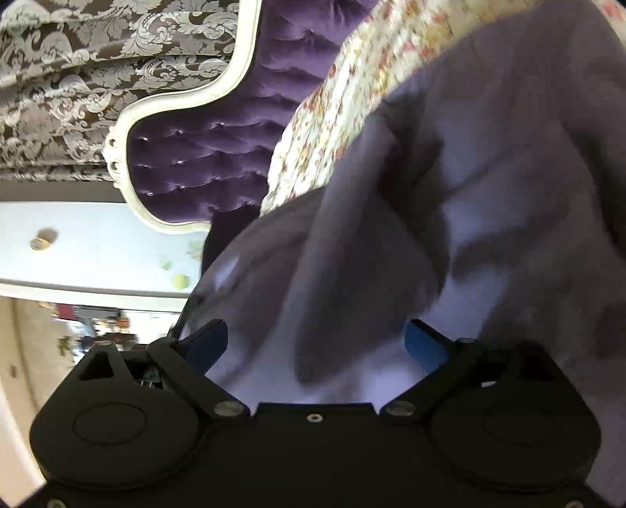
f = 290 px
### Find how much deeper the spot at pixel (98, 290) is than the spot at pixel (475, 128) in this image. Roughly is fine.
Approximately 30in.

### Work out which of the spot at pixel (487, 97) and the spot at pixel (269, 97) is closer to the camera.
The spot at pixel (487, 97).

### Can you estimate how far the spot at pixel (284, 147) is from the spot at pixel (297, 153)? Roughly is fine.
Approximately 4in.

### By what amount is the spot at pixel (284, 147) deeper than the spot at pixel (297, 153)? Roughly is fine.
Approximately 3in.

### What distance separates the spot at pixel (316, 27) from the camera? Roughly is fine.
Approximately 13in.

